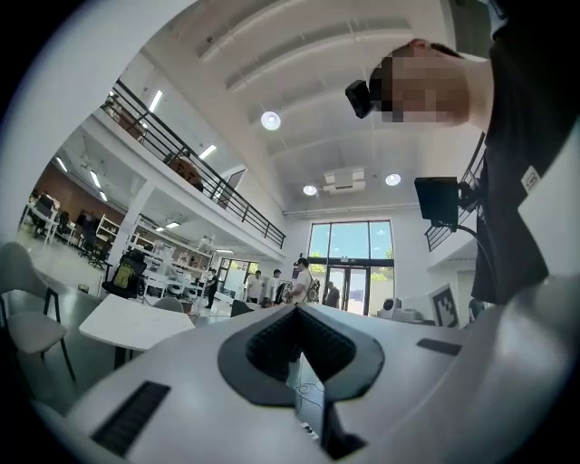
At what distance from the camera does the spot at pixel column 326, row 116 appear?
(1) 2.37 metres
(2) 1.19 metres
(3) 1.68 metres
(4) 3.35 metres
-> 4
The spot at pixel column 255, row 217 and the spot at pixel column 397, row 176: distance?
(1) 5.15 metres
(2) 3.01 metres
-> 1
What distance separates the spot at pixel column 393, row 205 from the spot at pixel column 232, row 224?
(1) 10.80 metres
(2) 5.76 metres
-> 2
